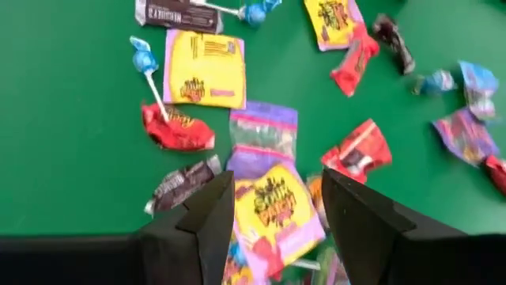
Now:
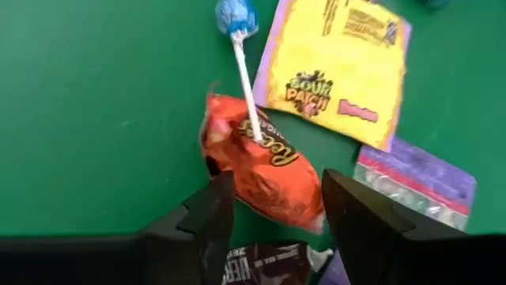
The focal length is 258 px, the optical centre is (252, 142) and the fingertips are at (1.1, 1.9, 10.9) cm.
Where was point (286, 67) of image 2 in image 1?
[178, 80]
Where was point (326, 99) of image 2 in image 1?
[203, 90]
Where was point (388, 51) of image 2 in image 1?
[232, 57]
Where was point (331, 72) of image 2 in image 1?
[202, 76]
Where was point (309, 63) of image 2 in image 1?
[189, 75]
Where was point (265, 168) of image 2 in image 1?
[179, 130]
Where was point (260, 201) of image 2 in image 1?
[179, 147]
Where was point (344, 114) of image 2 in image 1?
[215, 96]
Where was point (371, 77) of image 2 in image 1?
[225, 73]
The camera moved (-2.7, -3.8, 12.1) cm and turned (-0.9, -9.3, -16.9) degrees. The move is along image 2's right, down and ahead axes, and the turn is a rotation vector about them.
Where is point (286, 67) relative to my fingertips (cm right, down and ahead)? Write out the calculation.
In image 1: (178, 80)
Lens distortion: small
Corrected for the turn = (178, 80) rotated by (0.9, 9.3, 16.9) degrees = (242, 65)
Shift in x = 242 - 286 = -44 px
Pixels from centre = 242 - 252 = -10 px
Depth = (focal length * move right - pixels from centre * move ahead) / shift = (258 * (-2.7) - (-10) * 12.1) / (-44) = (-696.6 - (-121)) / (-44) = -575.6 / (-44) = 13.1 cm
Right of the camera = (x - centre x) * depth / focal length = (286 - 252) * 13.1 / 258 = 1.7 cm
Down from the camera = (y - centre y) * depth / focal length = (67 - 142) * 13.1 / 258 = -3.8 cm
Offset = (right, down, depth) - fingertips = (1.7, -3.8, 13.1) - (1.1, 1.9, 10.9) = (0.6, -5.7, 2.2) cm
Between the fingers? no
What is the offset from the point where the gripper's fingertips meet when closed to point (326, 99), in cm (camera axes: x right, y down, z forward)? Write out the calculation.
In image 1: (203, 90)
Lens distortion: small
Corrected for the turn = (203, 90) rotated by (0.9, 9.3, 16.9) degrees = (262, 81)
Shift in x = 262 - 326 = -64 px
Pixels from centre = 262 - 252 = 10 px
Depth = (focal length * move right - pixels from centre * move ahead) / shift = (258 * (-2.7) - 10 * 12.1) / (-64) = (-696.6 - 121) / (-64) = -817.6 / (-64) = 12.8 cm
Right of the camera = (x - centre x) * depth / focal length = (326 - 252) * 12.8 / 258 = 3.7 cm
Down from the camera = (y - centre y) * depth / focal length = (99 - 142) * 12.8 / 258 = -2.1 cm
Offset = (right, down, depth) - fingertips = (3.7, -2.1, 12.8) - (1.1, 1.9, 10.9) = (2.6, -4.0, 1.9) cm
Between the fingers? no
